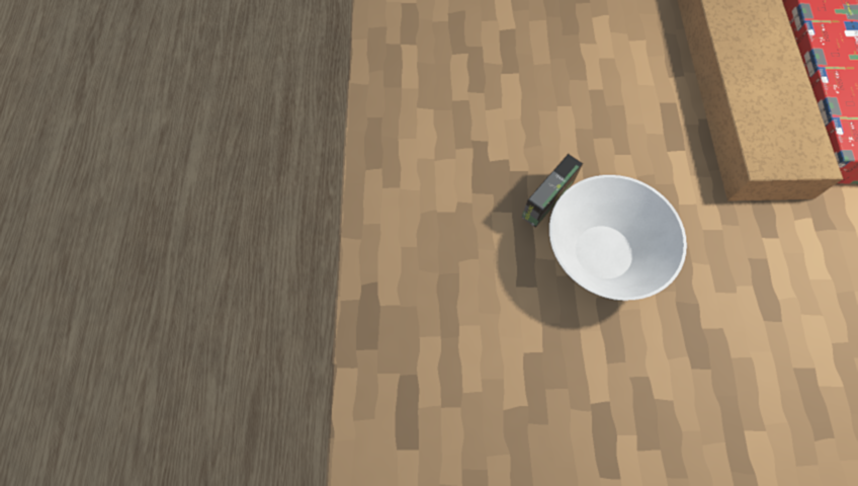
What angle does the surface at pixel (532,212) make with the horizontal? 90°
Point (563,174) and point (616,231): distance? 0.068 m
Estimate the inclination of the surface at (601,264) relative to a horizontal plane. 0°
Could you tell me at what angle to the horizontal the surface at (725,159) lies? 90°
